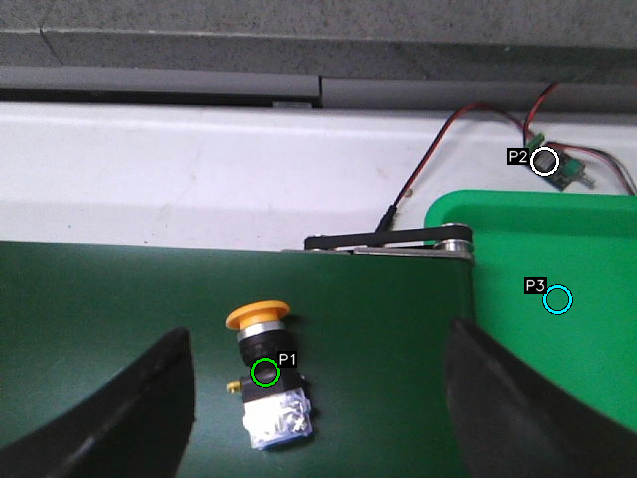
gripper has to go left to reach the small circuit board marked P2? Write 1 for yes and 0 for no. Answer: 0
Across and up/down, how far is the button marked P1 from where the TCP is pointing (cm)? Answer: Left by 3.2 cm, then down by 10.1 cm
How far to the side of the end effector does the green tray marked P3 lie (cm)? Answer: Right by 17.9 cm
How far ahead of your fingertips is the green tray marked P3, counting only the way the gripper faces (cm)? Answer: About 23.5 cm
